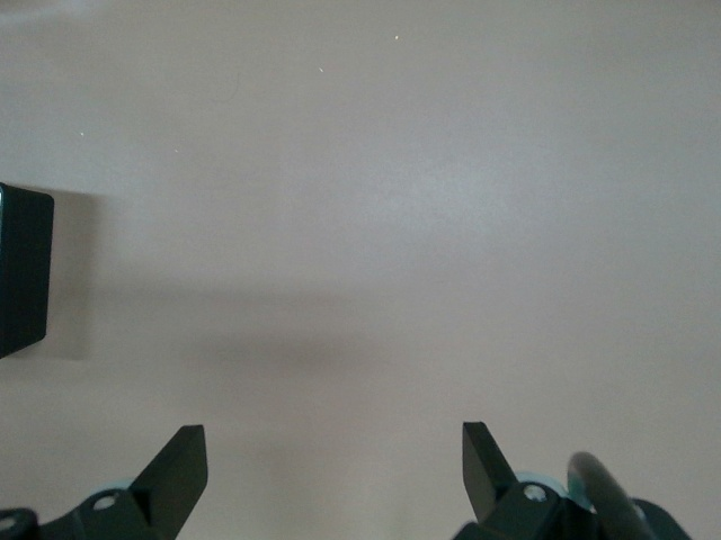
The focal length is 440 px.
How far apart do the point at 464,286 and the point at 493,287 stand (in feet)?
0.141

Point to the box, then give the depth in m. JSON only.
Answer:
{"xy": [24, 271], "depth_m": 0.595}

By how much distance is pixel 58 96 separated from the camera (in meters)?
0.634

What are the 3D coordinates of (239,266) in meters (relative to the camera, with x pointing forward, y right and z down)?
(0.649, -0.184, -0.008)

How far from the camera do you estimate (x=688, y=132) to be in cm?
61.2

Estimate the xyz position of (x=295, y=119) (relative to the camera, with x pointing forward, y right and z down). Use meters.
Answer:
(0.627, -0.098, -0.220)

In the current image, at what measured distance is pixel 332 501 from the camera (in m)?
0.680

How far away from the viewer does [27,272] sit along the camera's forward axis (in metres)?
0.600

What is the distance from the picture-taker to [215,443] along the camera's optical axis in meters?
0.675

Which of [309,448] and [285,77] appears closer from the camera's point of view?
[285,77]

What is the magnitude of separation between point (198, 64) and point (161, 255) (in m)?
0.284

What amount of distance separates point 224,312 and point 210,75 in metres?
0.346

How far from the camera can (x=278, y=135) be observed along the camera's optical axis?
630 millimetres

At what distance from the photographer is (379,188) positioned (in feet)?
2.077

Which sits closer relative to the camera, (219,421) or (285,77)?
(285,77)

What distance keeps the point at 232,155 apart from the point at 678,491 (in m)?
0.843

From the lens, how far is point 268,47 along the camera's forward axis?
619 millimetres
